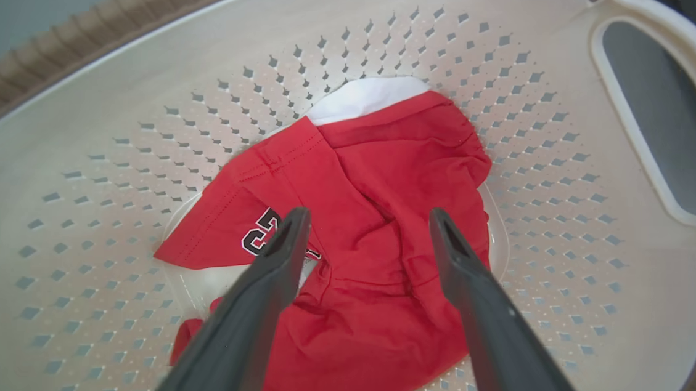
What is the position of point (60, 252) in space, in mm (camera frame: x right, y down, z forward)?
(-144, 28, 148)

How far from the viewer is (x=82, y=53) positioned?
3.77 inches

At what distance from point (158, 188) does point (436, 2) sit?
191 millimetres

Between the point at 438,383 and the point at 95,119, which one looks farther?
the point at 438,383

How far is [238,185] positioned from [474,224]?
0.16 metres

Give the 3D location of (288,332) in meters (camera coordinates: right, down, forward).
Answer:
(-0.038, 0.088, 0.187)

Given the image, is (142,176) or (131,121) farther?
(142,176)

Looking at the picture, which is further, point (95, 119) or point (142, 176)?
point (142, 176)

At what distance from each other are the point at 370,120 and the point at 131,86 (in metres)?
0.12

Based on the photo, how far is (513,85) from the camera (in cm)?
15.7

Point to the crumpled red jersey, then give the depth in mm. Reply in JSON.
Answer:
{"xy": [371, 175], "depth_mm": 188}

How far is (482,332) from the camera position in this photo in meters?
0.06

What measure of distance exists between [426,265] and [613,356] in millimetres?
102

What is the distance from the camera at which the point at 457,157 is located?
19.5cm

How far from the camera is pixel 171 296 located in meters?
0.20

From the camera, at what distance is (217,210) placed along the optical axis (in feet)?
0.64

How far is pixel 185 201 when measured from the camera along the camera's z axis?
0.21m

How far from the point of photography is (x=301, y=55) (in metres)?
0.16
